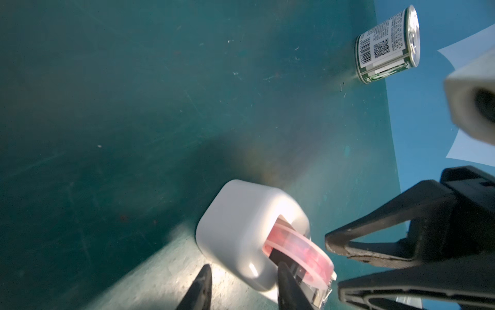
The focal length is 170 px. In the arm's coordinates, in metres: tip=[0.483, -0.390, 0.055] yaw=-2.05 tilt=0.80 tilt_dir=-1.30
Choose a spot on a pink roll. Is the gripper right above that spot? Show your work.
Pink roll: at (294, 249)
Where the gripper would land: (246, 257)
Error right in the picture ≈ 0.022 m
Error up in the picture ≈ 0.003 m
Picture right, in the arm's axes = (cos(yaw), sin(yaw)) = (cos(-2.05), sin(-2.05)) = (-0.461, -0.887)
Picture up, in the arm's axes = (-sin(yaw), cos(yaw)) = (0.887, -0.461)
Move = error right * picture right + error up * picture up = 0.022 * (-0.461, -0.887) + 0.003 * (0.887, -0.461) = (-0.007, -0.021) m
Goal = tip + move = (0.483, -0.390) + (-0.007, -0.021) = (0.476, -0.411) m
Length of the move = sqrt((-0.007)^2 + (-0.021)^2) = 0.022 m
Lined up (within 0.02 m)? 0.022 >= 0.02, so no
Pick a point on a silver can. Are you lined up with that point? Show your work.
Silver can: at (388, 43)
Where the gripper would land: (246, 257)
Error right in the picture ≈ 0.230 m
Error up in the picture ≈ 0.199 m
Picture right, in the arm's axes = (cos(yaw), sin(yaw)) = (cos(-2.05), sin(-2.05)) = (-0.461, -0.887)
Picture up, in the arm's axes = (-sin(yaw), cos(yaw)) = (0.887, -0.461)
Move = error right * picture right + error up * picture up = 0.230 * (-0.461, -0.887) + 0.199 * (0.887, -0.461) = (0.070, -0.296) m
Goal = tip + move = (0.483, -0.390) + (0.070, -0.296) = (0.553, -0.686) m
Length of the move = sqrt(0.070^2 + (-0.296)^2) = 0.304 m
Lined up (within 0.02 m)? 0.304 >= 0.02, so no
